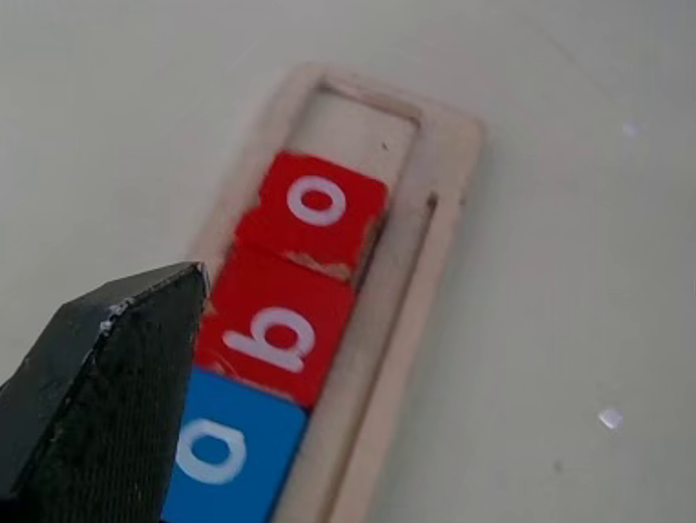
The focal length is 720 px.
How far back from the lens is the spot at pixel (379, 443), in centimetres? 16.2 cm
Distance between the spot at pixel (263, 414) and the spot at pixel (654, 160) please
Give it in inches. 5.6 in
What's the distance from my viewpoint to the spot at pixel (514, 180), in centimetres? 20.4 cm
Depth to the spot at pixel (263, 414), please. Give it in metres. 0.157 m
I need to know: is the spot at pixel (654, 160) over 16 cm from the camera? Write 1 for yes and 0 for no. 1
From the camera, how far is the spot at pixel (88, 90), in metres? 0.198 m
